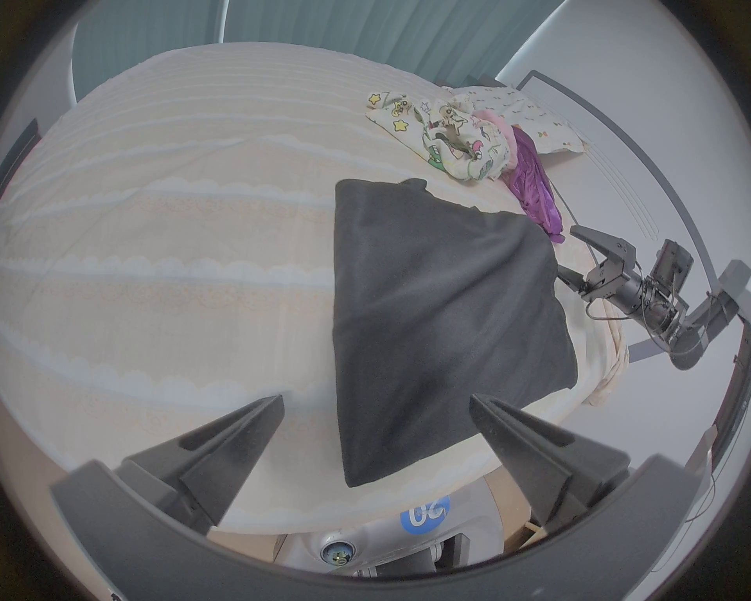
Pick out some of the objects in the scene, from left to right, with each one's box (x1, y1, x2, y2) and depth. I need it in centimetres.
- black folded cloth: [333, 179, 577, 487]; 13.3 cm
- white cartoon print cloth: [367, 92, 510, 181]; 25.3 cm
- purple cloth: [504, 127, 565, 243]; 33.3 cm

